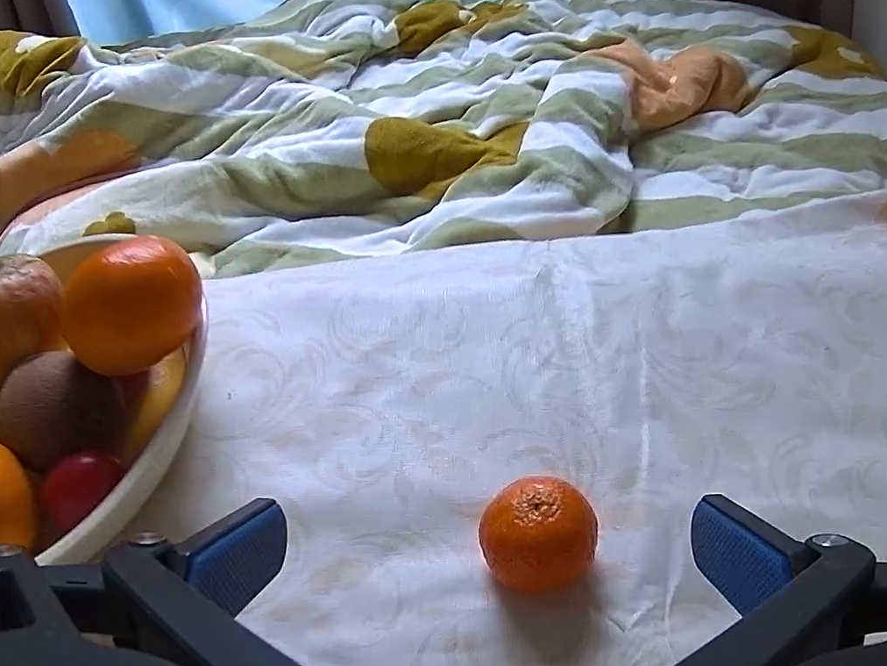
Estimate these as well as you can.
Input: How far from the camera would you say the rumpled striped blanket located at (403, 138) is? I need it in m. No need to be exact. Leave out the unit.
Output: 0.64
Input: Judging by the image, how wide do you think the small orange mandarin is? I need it in m. No need to be exact. Leave out the unit.
Output: 0.04
Input: Check which of the cream bowl and the white cloth is farther from the camera.
Output: white cloth
